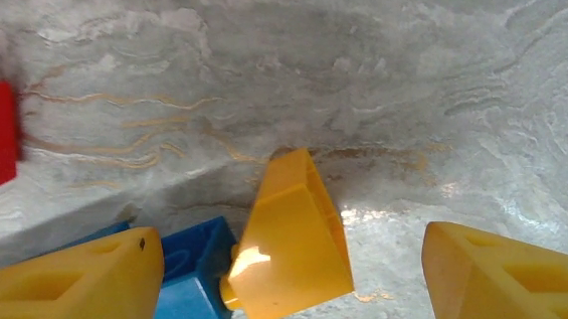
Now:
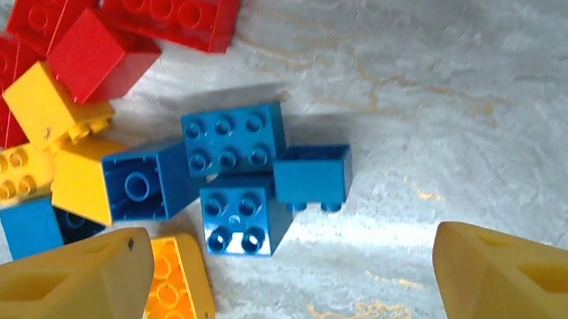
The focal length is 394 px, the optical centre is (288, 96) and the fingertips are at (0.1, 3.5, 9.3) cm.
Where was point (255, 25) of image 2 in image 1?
[55, 120]
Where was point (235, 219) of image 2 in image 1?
out of view
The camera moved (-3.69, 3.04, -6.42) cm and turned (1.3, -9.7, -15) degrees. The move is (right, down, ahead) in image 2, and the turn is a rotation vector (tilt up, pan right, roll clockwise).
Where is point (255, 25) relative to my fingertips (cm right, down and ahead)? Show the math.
In image 1: (55, 120)
Lens distortion: small
Corrected for the turn = (55, 120) rotated by (-1.3, 9.7, 15) degrees = (137, 79)
Shift in x = 137 − 255 = -118 px
Pixels from centre = 137 − 288 = -151 px
Depth = (focal length × move right − pixels from centre × move ahead) ÷ shift = (394 × (-3.69) − (-151) × (-6.42)) ÷ (-118) = (-1453.86 − 969.42) ÷ (-118) = -2423.28 ÷ (-118) = 20.5 cm
Right of the camera = (x − centre x) × depth ÷ focal length = (255 − 288) × 20.5 ÷ 394 = -1.7 cm
Down from the camera = (y − centre y) × depth ÷ focal length = (25 − 96) × 20.5 ÷ 394 = -3.7 cm
From the fingertips = (right, down, depth) − fingertips = (-1.7, -3.7, 20.5) − (0.1, 3.5, 9.3) = (-1.8, -7.2, 11.2) cm
Is that point where the fingertips would close? no
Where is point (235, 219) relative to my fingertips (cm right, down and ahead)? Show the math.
In image 1: out of view, so can't triangulate
Depth ≈ 17.4 cm
Right of the camera = (x − centre x) × depth ÷ focal length = (235 − 288) × 17.4 ÷ 394 = -2.3 cm
Down from the camera = (y − centre y) × depth ÷ focal length = (219 − 96) × 17.4 ÷ 394 = 5.4 cm
From the fingertips = (right, down, depth) − fingertips = (-2.3, 5.4, 17.4) − (0.1, 3.5, 9.3) = (-2.4, 1.9, 8.1) cm
Is that point where the fingertips would close? no
